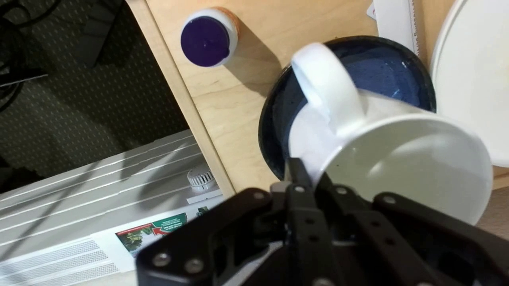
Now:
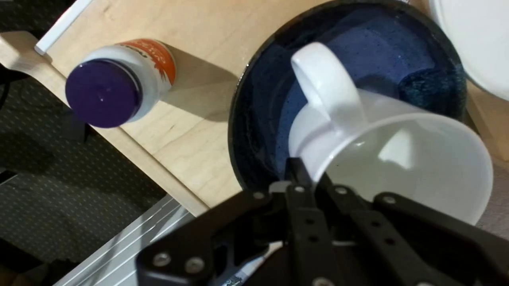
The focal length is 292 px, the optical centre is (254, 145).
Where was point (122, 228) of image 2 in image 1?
[98, 158]
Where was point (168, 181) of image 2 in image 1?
[196, 122]
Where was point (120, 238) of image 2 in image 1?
[97, 166]
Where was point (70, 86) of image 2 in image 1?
[187, 31]
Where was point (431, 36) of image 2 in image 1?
[424, 83]
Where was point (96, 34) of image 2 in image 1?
out of view
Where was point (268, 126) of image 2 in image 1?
[288, 107]
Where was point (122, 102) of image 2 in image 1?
[216, 52]
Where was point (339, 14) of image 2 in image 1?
[370, 45]
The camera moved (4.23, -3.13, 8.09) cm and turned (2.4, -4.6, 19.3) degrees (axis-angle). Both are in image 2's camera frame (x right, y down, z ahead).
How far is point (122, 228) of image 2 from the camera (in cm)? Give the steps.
In image 1: (98, 158)
Lens distortion: small
Without the rotation = (98, 158) rotated by (-2.4, 4.6, -19.3) degrees = (140, 215)
Disparity in x = 140 - 122 = 18 px
Pixels from centre = 140 - 254 = -114 px
Depth = (focal length * move right - pixels from centre * move ahead) / disparity = (292 * 4.23 - (-114) * 8.09) / 18 = (1235.16 - (-922.26)) / 18 = 2157.42 / 18 = 119.9 cm
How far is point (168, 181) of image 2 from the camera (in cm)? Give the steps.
In image 1: (196, 122)
Lens distortion: small
Without the rotation = (196, 122) rotated by (-2.4, 4.6, -19.3) degrees = (217, 151)
Disparity in x = 217 - 168 = 49 px
Pixels from centre = 217 - 254 = -37 px
Depth = (focal length * move right - pixels from centre * move ahead) / disparity = (292 * 4.23 - (-37) * 8.09) / 49 = (1235.16 - (-299.33)) / 49 = 1534.49 / 49 = 31.3 cm
